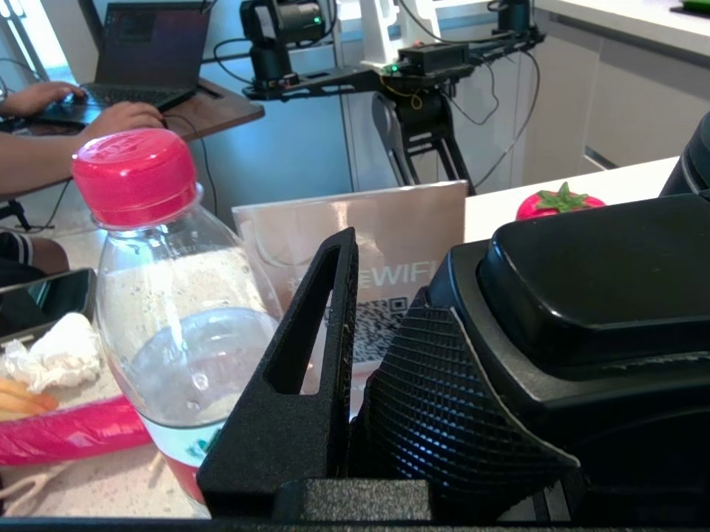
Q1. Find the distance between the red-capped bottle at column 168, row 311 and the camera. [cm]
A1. About 14.8 centimeters

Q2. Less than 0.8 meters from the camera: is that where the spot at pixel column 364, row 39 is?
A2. No

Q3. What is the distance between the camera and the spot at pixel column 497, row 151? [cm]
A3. About 182.0 centimeters

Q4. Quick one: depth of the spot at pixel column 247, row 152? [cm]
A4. About 163.3 centimeters

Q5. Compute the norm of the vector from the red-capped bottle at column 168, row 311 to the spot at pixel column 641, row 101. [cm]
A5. About 136.2 centimeters

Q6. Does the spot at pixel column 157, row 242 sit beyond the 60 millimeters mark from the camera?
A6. Yes

